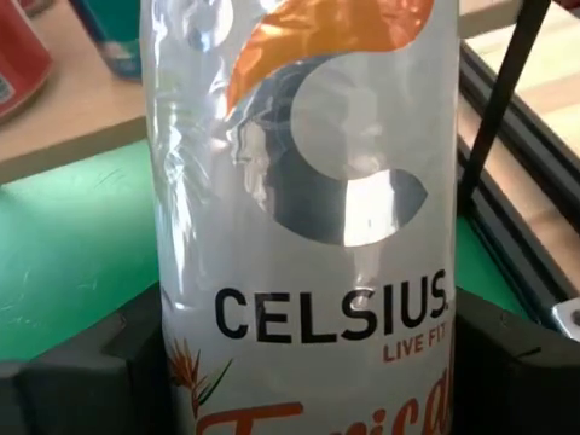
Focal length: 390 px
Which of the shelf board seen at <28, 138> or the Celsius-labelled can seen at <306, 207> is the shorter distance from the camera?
The Celsius-labelled can is the nearer one.

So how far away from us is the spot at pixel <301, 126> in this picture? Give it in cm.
5.5 centimetres, roughly.

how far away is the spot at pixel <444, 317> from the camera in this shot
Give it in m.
About 0.064 metres from the camera.

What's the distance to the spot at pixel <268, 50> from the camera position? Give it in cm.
It's roughly 5.4 centimetres from the lens.

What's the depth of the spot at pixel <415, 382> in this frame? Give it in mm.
That's 61 millimetres.

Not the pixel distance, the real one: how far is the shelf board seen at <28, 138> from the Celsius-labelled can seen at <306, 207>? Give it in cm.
My estimate is 14.6 centimetres.

